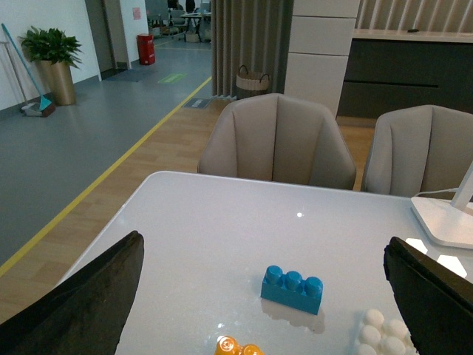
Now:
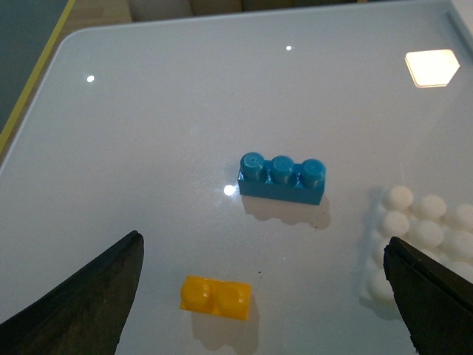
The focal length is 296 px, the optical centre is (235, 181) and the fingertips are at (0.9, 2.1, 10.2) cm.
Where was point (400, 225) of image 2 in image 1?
[374, 336]
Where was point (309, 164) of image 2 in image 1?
[311, 279]
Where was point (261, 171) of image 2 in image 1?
[279, 279]
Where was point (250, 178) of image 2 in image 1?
[271, 283]
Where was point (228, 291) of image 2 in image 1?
[247, 353]
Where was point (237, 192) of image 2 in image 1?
[258, 295]
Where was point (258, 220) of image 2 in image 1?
[271, 319]
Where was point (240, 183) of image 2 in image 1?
[263, 287]
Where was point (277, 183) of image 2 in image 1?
[289, 289]
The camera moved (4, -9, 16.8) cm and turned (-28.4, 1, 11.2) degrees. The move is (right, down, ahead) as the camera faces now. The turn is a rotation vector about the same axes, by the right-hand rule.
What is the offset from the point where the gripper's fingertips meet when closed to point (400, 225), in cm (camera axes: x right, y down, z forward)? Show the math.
Same point in image 1: (374, 336)
Lens distortion: small
Corrected for the turn = (374, 336) rotated by (28.4, -1, -11.2) degrees = (366, 152)
Disparity in y = 152 - 225 = -73 px
Pixels from centre = 152 - 181 = -29 px
Depth = (focal length · move down - pixels from centre · move ahead) / disparity = (296 · (-9) - (-29) · 16.8) / (-73) = (-2664 - (-487.2)) / (-73) = -2176.8 / (-73) = 29.8 cm
Right of the camera ≈ 16.9 cm
Down from the camera ≈ 4.4 cm
From the fingertips = (right, down, depth) - fingertips = (16.9, 4.4, 29.8) - (0.9, 2.1, 10.2) = (16.0, 2.3, 19.6) cm
Between the fingers? no
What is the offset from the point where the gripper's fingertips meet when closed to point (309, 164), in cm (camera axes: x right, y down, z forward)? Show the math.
Same point in image 1: (311, 279)
Lens distortion: small
Corrected for the turn = (311, 279) rotated by (28.4, -1, -11.2) degrees = (306, 114)
Disparity in y = 114 - 164 = -50 px
Pixels from centre = 114 - 181 = -67 px
Depth = (focal length · move down - pixels from centre · move ahead) / disparity = (296 · (-9) - (-67) · 16.8) / (-50) = (-2664 - (-1125.6)) / (-50) = -1538.4 / (-50) = 30.8 cm
Right of the camera = (x - centre x) · depth / focal length = (309 - 235) · 30.8 / 296 = 7.7 cm
Down from the camera = (y - centre y) · depth / focal length = (164 - 181) · 30.8 / 296 = -1.8 cm
From the fingertips = (right, down, depth) - fingertips = (7.7, -1.8, 30.8) - (0.9, 2.1, 10.2) = (6.8, -3.9, 20.6) cm
Between the fingers? no
